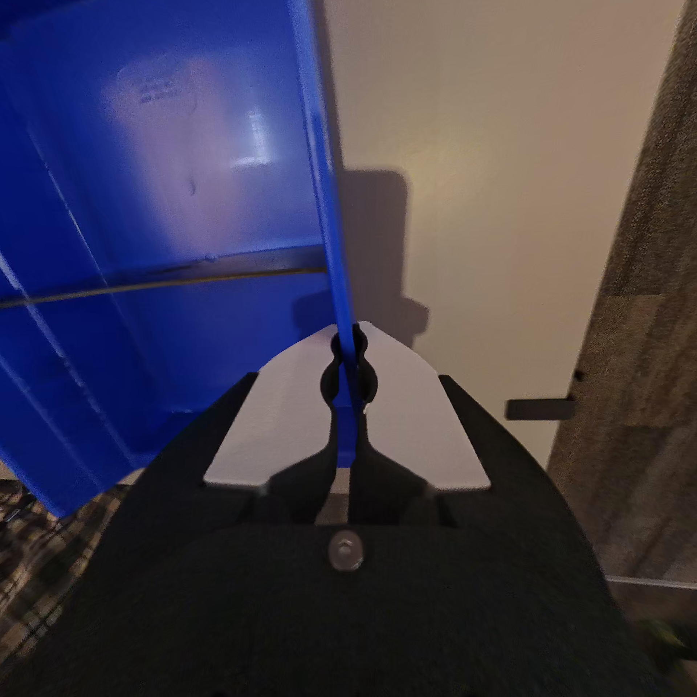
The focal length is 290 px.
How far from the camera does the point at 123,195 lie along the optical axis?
0.596 ft

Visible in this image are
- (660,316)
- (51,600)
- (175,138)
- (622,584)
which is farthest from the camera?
(622,584)

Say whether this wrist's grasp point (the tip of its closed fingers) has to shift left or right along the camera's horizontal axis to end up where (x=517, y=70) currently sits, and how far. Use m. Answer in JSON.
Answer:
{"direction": "right", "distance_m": 0.082}

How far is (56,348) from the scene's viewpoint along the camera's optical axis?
0.186 meters

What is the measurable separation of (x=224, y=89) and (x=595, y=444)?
1.485 m

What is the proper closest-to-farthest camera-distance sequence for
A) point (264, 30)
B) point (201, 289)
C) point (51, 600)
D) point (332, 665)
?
point (332, 665) → point (264, 30) → point (201, 289) → point (51, 600)

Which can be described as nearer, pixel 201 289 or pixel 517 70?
pixel 517 70

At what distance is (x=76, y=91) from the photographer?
0.528 ft

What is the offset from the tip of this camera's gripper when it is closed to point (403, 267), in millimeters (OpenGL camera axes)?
(36, 44, -48)

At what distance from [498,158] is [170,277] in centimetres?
21.4

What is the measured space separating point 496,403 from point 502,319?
0.071 meters

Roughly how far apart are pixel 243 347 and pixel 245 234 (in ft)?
0.262

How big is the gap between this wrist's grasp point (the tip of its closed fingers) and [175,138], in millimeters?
148

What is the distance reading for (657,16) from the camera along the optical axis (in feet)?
0.421

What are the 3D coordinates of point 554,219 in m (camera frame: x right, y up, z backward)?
(0.119, 0.075, -0.169)

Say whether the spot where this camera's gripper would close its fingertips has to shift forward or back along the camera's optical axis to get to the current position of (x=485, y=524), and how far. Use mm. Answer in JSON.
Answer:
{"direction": "back", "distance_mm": 87}

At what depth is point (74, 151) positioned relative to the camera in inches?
6.85

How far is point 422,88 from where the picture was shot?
0.150 meters

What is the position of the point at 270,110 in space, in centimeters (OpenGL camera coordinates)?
(-4.1, 12.5, -15.4)

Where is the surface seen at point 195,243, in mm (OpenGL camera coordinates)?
(-99, 68, -189)

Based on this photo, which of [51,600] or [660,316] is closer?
[51,600]

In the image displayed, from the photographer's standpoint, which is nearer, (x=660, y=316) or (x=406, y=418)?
(x=406, y=418)

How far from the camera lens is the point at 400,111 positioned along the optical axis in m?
0.155

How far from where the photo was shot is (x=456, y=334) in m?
0.208

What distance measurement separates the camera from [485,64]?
0.468ft

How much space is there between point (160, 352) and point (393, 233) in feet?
0.651

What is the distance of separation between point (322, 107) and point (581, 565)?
4.73 inches
